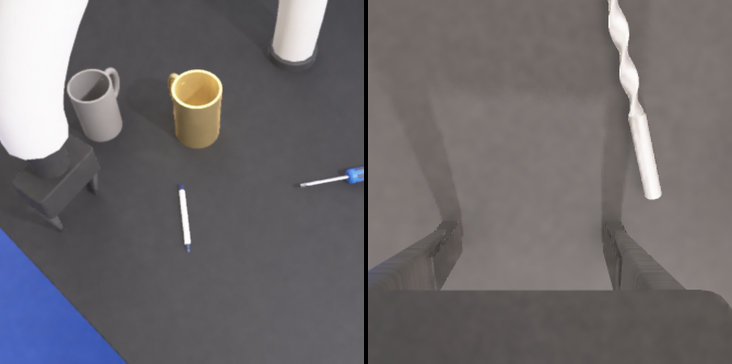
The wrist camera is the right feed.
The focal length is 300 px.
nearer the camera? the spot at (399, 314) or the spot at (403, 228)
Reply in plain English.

The spot at (399, 314).

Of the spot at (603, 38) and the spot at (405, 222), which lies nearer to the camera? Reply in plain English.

The spot at (603, 38) is in front.

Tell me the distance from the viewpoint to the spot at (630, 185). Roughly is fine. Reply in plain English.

6 in, roughly.

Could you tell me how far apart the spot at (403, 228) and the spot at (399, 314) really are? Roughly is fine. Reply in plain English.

It's about 4 in.

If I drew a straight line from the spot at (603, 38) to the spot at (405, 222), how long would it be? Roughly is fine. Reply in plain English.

Around 5 in.

